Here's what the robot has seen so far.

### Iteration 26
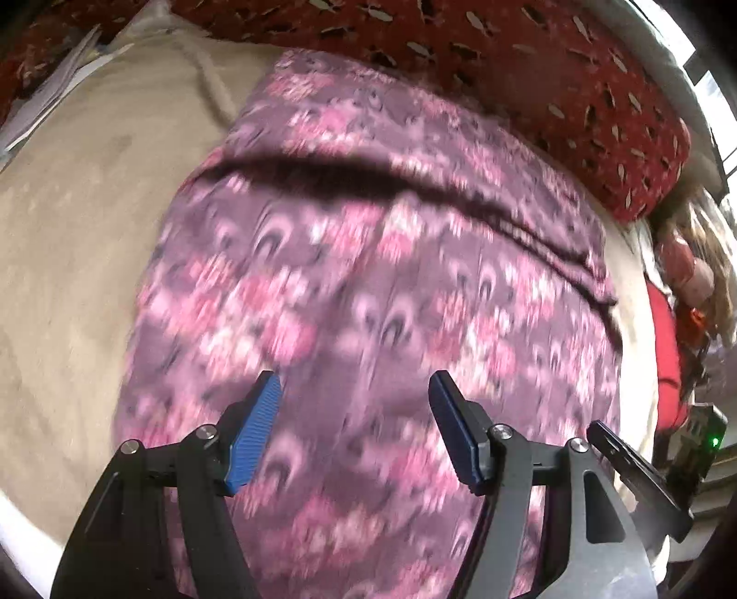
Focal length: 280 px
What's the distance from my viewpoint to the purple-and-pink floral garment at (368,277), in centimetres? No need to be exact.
Looks like 14 cm.


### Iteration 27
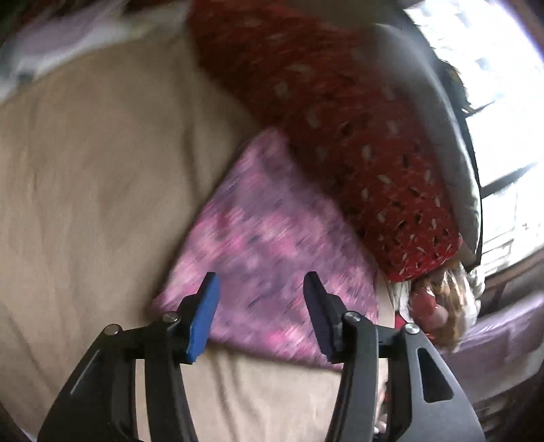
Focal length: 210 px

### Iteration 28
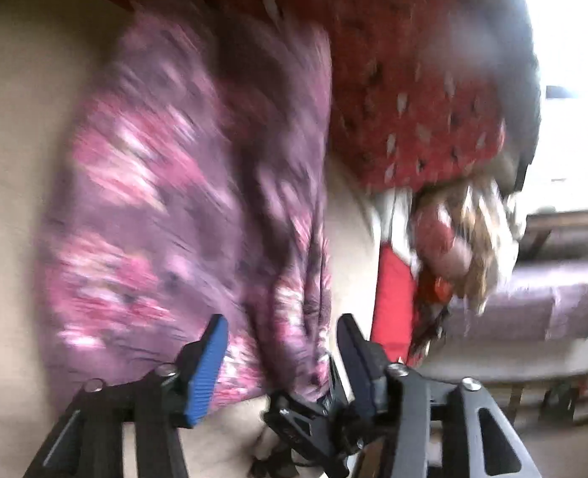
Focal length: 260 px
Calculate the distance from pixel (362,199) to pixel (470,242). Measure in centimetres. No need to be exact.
approx 49 cm

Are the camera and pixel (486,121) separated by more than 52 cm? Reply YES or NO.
NO

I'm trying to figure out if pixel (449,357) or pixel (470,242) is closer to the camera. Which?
Pixel (470,242) is nearer the lens.

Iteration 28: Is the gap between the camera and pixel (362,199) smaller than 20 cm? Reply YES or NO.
NO

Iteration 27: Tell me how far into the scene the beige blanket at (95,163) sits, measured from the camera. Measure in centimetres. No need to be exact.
The depth is 14 cm.

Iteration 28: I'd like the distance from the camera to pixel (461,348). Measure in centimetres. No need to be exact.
About 142 cm.

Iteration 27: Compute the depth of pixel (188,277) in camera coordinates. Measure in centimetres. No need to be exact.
Looks like 17 cm.

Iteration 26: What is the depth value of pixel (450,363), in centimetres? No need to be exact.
Its depth is about 14 cm.

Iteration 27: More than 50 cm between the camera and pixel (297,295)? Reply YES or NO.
NO

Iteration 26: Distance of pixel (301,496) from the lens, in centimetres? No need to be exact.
Roughly 10 cm from the viewpoint.

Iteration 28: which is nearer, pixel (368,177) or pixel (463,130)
Pixel (463,130) is closer.

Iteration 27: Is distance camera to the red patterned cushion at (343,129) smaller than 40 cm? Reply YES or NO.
YES

